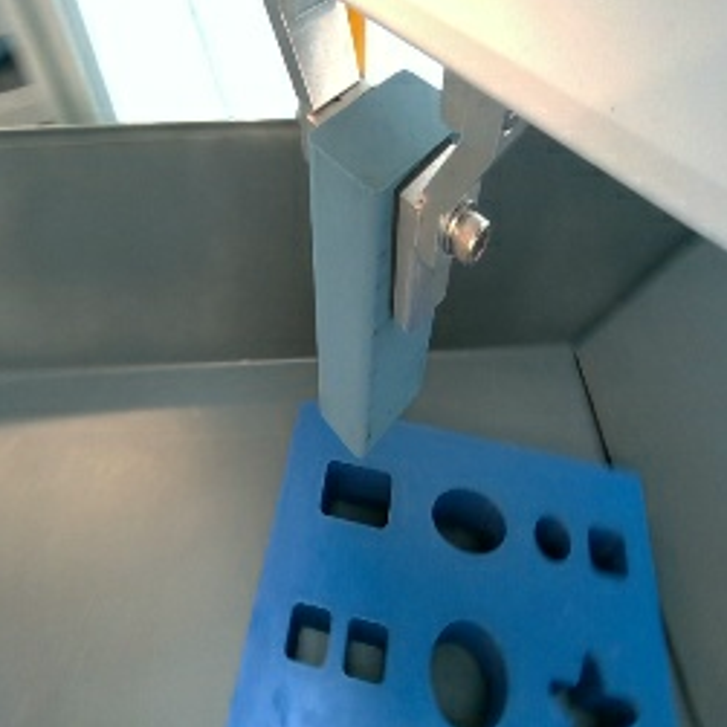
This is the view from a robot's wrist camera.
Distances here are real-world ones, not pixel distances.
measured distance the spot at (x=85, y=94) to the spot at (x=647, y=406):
46.4 centimetres
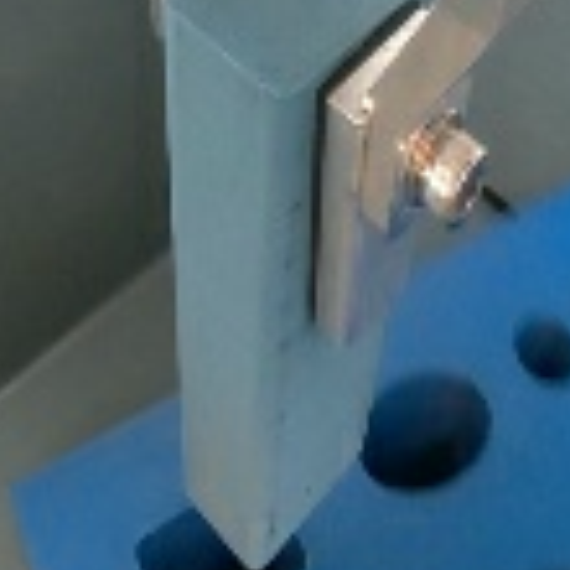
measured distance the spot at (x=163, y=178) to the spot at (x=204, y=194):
21.0 centimetres
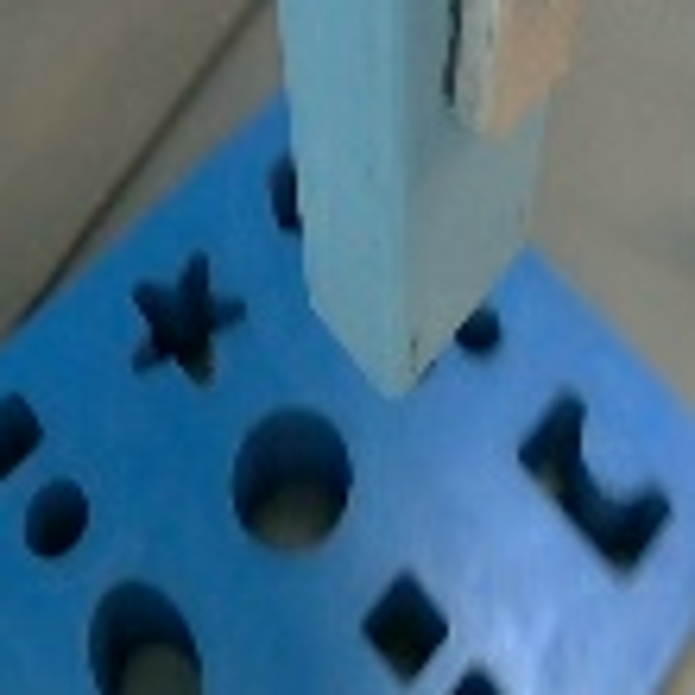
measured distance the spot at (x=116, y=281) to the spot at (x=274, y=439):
7.8 centimetres
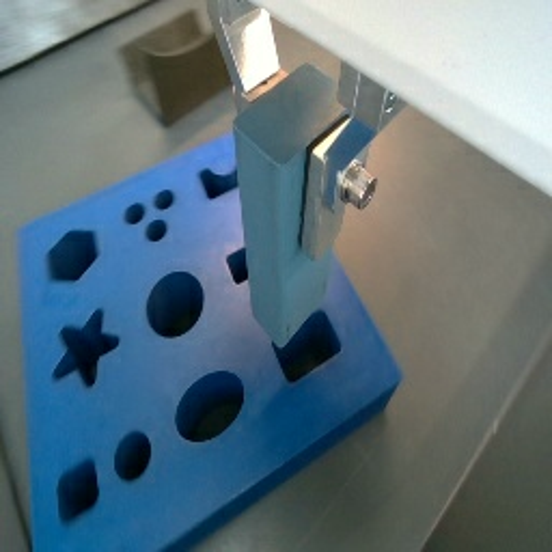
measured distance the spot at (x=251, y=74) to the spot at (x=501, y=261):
29.5 centimetres
